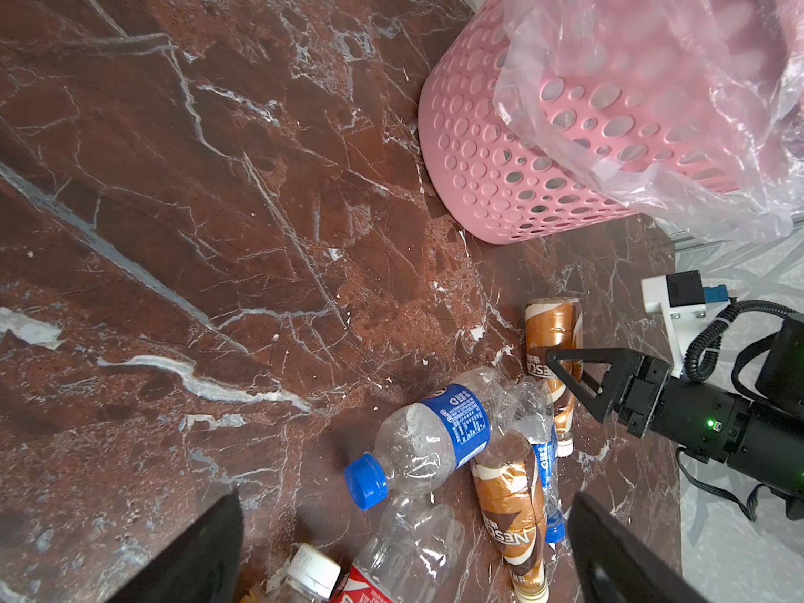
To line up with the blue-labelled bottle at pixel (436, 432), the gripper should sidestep right.
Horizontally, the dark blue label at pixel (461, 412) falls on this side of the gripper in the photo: right
